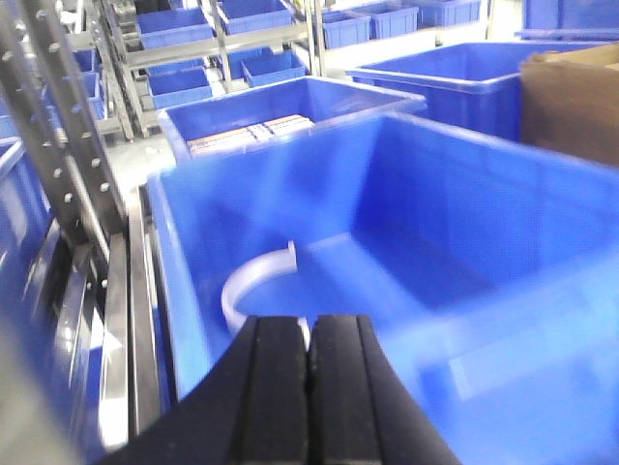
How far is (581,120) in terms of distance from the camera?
0.622 meters

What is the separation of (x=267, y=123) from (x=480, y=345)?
88.4 cm

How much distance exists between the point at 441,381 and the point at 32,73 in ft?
2.457

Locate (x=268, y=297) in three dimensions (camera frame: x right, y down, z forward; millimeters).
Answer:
(-36, 104, 561)

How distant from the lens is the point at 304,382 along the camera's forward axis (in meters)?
0.087

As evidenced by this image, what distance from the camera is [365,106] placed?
32.38 inches

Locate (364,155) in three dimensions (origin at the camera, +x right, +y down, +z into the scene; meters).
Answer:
(0.089, -0.074, 0.656)

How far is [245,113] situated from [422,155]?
58.8cm

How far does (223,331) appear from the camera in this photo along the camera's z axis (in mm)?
522

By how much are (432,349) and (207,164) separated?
407 millimetres

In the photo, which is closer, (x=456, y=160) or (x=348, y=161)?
(x=456, y=160)

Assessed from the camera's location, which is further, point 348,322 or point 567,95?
point 567,95

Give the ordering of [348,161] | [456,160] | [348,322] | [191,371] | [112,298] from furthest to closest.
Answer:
1. [348,161]
2. [112,298]
3. [456,160]
4. [191,371]
5. [348,322]

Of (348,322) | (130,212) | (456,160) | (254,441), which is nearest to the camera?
(254,441)

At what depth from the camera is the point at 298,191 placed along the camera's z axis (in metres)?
0.642

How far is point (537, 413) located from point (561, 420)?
2.1cm

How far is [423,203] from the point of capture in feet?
1.948

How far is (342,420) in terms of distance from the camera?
74mm

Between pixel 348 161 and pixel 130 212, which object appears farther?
pixel 130 212

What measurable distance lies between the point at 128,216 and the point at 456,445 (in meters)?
0.772

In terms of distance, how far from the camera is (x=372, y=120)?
2.101 feet

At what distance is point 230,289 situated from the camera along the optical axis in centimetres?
56.4

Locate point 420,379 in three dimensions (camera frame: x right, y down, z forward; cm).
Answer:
(5.9, 8.3, 23.5)
